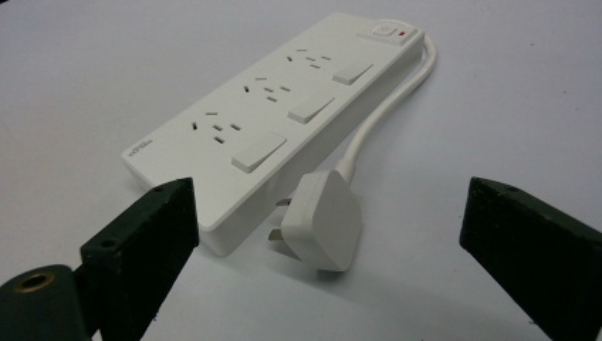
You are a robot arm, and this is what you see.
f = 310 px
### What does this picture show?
It shows a white power strip and its plug on a pale surface, seen between two dark gripper fingers.

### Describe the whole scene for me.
A white power strip lies on a plain, pale surface with its cord running back along one side to a plug resting in front of it. The strip has a row of sockets with a switch beside each one, plus another switch at the far end. Two dark gripper fingers reach in from the lower left and the right.

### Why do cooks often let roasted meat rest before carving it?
Resting helps the meat keep more of its juices when it is cut.

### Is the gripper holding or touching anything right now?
No, the gripper is open and isn't holding anything.

### What depth would a depth sensor at the camera report for the glossy white plastic plug located at (323, 219)? Measure in centimetres. A rough figure will do.
Approximately 12 cm.

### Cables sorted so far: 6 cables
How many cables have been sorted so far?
6 cables

### camera to the point at (192, 66) distance pls
Measure in centimetres. A rough figure will do.
Approximately 29 cm.

